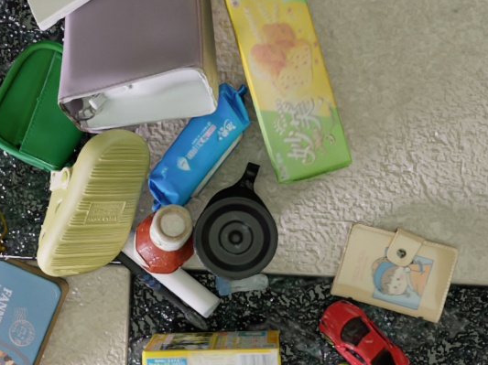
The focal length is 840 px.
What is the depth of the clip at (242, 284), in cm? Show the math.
Opposite edges: (215, 287), (268, 282)
Physical size across the view ~ 5.7 cm
Size in pixels = sqrt((268 - 215)**2 + (287 - 282)**2) = 53 px
Distance from the camera = focal length * physical size / size in pixels = 840 * 5.7 / 53 = 90.3 cm
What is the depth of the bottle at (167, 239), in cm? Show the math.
Opposite edges: (165, 205), (165, 273)
Physical size across the view ~ 6.5 cm
Size in pixels = 273 - 205 = 68 px
Distance from the camera = focal length * physical size / size in pixels = 840 * 6.5 / 68 = 80.3 cm
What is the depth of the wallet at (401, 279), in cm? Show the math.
Opposite edges: (343, 255), (450, 284)
Physical size across the view ~ 11.6 cm
Size in pixels = sqrt((450 - 343)**2 + (284 - 255)**2) = 111 px
Distance from the camera = focal length * physical size / size in pixels = 840 * 11.6 / 111 = 87.8 cm
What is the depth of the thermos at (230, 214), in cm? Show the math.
Opposite edges: (249, 163), (248, 277)
Physical size across the view ~ 10.7 cm
Size in pixels = sqrt((249 - 248)**2 + (277 - 163)**2) = 114 px
Distance from the camera = focal length * physical size / size in pixels = 840 * 10.7 / 114 = 78.8 cm
